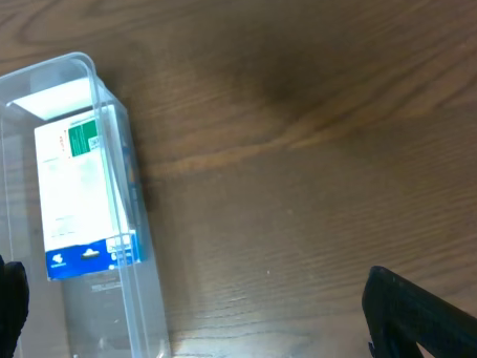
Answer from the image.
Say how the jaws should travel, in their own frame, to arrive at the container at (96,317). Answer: 4.2 inches to the left, 8.8 inches down, 7.5 inches forward
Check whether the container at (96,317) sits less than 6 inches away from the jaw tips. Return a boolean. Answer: false
